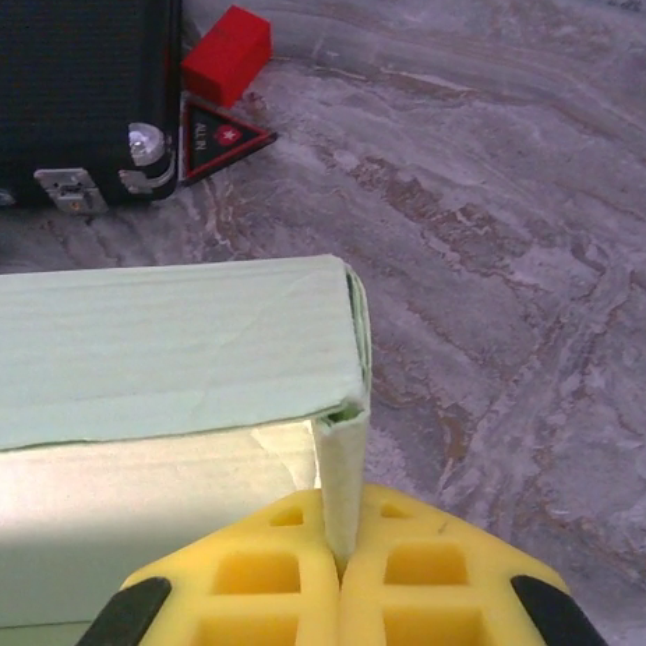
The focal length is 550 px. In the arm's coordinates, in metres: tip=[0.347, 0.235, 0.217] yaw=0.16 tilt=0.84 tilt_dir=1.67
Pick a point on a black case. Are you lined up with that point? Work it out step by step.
Black case: at (23, 80)
Where the gripper would land if lowered vertically: (340, 518)
Offset right in the image ≈ -0.151 m
Offset up in the image ≈ 0.215 m
Image right, in the arm's axes = (cos(yaw), sin(yaw)) = (cos(0.16), sin(0.16)) = (0.987, 0.159)
Image up, in the arm's axes = (-sin(yaw), cos(yaw)) = (-0.159, 0.987)
Move = offset right * image right + offset up * image up = -0.151 * (0.987, 0.159) + 0.215 * (-0.159, 0.987) = (-0.183, 0.188) m
New position = tip + move = (0.347, 0.235) + (-0.183, 0.188) = (0.164, 0.423) m
Length of the move = sqrt((-0.183)^2 + 0.188^2) = 0.262 m
Lined up (within 0.02 m)? 0.262 >= 0.02, so no
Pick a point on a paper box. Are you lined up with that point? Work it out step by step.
Paper box: at (85, 422)
Where the gripper would land if lowered vertically: (340, 518)
Offset right in the image ≈ -0.031 m
Offset up in the image ≈ 0.009 m
Image right, in the arm's axes = (cos(yaw), sin(yaw)) = (cos(0.16), sin(0.16)) = (0.987, 0.159)
Image up, in the arm's axes = (-sin(yaw), cos(yaw)) = (-0.159, 0.987)
Move = offset right * image right + offset up * image up = -0.031 * (0.987, 0.159) + 0.009 * (-0.159, 0.987) = (-0.032, 0.004) m
New position = tip + move = (0.347, 0.235) + (-0.032, 0.004) = (0.315, 0.239) m
Length of the move = sqrt((-0.032)^2 + 0.004^2) = 0.032 m
Lined up (within 0.02 m)? 0.032 >= 0.02, so no
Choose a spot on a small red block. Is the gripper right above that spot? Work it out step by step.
Small red block: at (230, 53)
Where the gripper would land if lowered vertically: (340, 518)
Offset right in the image ≈ -0.054 m
Offset up in the image ≈ 0.277 m
Image right, in the arm's axes = (cos(yaw), sin(yaw)) = (cos(0.16), sin(0.16)) = (0.987, 0.159)
Image up, in the arm's axes = (-sin(yaw), cos(yaw)) = (-0.159, 0.987)
Move = offset right * image right + offset up * image up = -0.054 * (0.987, 0.159) + 0.277 * (-0.159, 0.987) = (-0.097, 0.265) m
New position = tip + move = (0.347, 0.235) + (-0.097, 0.265) = (0.250, 0.500) m
Length of the move = sqrt((-0.097)^2 + 0.265^2) = 0.282 m
Lined up (within 0.02 m)? 0.282 >= 0.02, so no
